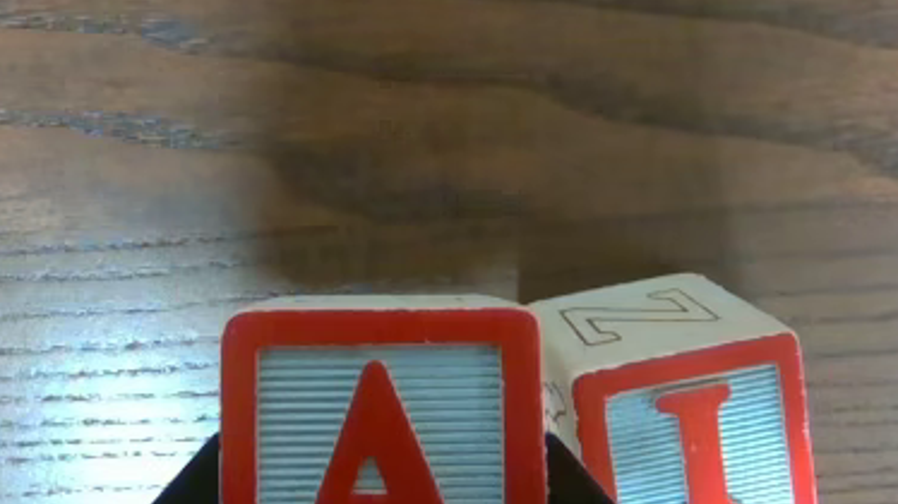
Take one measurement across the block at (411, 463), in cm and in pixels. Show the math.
Actual size ~ 3.0 cm
Edges: (222, 463), (543, 463)
Size in pixels = 543 - 222 = 321 px
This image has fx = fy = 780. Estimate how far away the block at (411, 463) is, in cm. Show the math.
Distance from the camera = focal length * actual size / size in pixels = 780 * 3.0 / 321 = 7.3 cm
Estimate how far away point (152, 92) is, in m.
0.119
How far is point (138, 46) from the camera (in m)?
0.117
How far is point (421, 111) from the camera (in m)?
0.120
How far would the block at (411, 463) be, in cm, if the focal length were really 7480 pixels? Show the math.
Distance from the camera = focal length * actual size / size in pixels = 7480 * 3.0 / 321 = 69.9 cm
